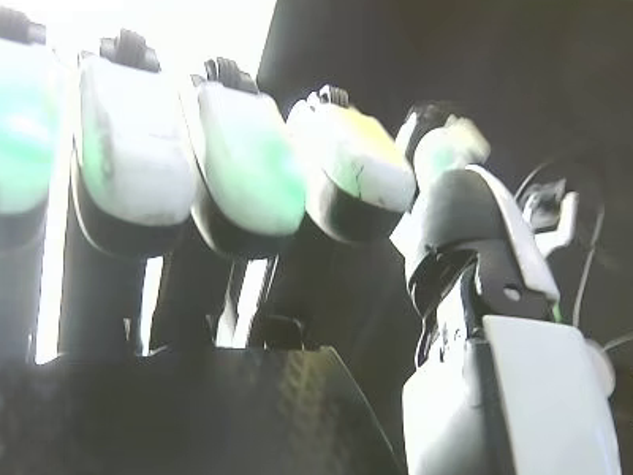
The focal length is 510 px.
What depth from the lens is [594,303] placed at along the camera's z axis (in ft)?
2.335

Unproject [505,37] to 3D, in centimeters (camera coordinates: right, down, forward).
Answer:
(22.9, -24.2, 65.6)

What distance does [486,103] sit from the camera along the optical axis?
0.662m

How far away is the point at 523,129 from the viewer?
0.675 m

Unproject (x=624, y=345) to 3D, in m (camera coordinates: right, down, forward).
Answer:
(0.443, 0.156, 0.726)

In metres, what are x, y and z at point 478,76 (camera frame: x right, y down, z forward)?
(0.198, -0.195, 0.655)

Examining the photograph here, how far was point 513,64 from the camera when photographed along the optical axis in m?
0.662

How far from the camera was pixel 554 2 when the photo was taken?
656mm

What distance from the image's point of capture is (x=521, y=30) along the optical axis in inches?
25.91

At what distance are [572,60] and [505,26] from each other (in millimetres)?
96

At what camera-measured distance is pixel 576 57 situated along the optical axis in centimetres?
66.7

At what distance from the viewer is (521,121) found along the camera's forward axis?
2.208ft

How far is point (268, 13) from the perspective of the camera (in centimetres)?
53.9
